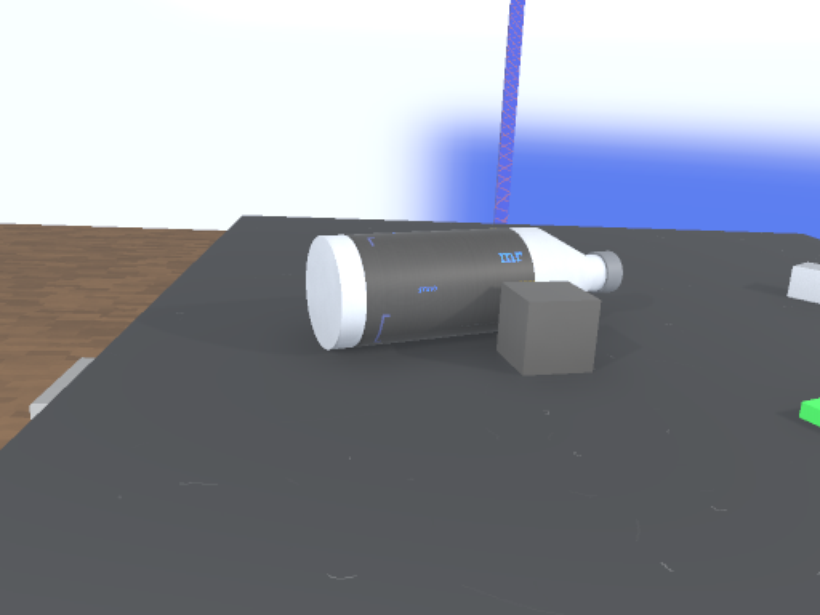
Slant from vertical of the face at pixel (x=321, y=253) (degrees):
0 deg
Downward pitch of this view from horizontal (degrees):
16 deg
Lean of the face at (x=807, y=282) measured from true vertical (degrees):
0 deg
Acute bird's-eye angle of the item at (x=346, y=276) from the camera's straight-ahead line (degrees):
65 deg
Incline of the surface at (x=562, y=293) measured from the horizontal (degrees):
1 deg
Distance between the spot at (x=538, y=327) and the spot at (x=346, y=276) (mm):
113 mm
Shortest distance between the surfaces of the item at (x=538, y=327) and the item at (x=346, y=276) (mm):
5 mm
